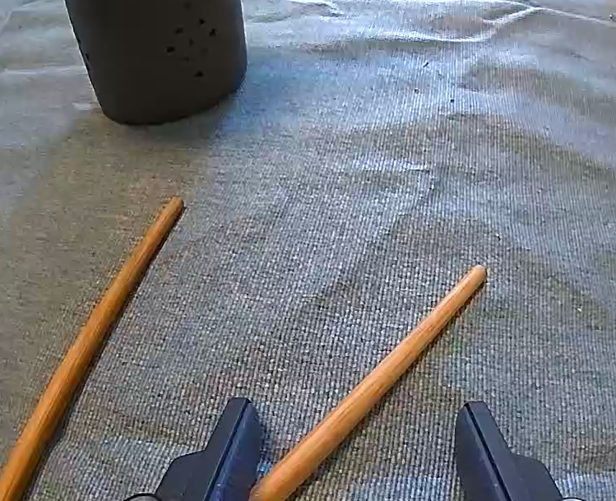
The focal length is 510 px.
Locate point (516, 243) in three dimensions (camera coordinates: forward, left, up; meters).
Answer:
(0.156, -0.068, 0.003)

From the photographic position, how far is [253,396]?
130 mm

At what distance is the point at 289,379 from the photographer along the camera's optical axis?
0.133m

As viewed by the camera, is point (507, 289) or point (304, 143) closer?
point (507, 289)

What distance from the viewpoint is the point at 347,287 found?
5.91 inches

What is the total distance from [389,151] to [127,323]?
11.2 centimetres

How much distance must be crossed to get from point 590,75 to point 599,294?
0.476 feet

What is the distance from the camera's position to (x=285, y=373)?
0.439ft

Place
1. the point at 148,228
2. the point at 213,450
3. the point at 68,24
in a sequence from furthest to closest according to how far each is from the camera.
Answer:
the point at 68,24 → the point at 148,228 → the point at 213,450

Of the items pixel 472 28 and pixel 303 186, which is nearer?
pixel 303 186

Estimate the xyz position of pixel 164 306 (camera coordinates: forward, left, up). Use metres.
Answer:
(0.151, 0.044, -0.017)

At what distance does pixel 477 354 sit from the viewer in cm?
13.3

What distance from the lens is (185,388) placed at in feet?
0.434

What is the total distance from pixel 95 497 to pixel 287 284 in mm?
84

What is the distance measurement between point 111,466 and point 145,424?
0.015 meters

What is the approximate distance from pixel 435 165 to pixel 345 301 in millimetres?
69

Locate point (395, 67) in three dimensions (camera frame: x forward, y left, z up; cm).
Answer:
(22.8, -4.0, 8.8)

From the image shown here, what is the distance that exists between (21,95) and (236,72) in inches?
5.35

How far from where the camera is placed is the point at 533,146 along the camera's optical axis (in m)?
0.187

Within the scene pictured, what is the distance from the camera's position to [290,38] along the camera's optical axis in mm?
251

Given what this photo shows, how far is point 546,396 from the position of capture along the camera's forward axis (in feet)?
0.402

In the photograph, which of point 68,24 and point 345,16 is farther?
point 68,24

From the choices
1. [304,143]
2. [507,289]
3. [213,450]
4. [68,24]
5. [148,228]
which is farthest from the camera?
[68,24]
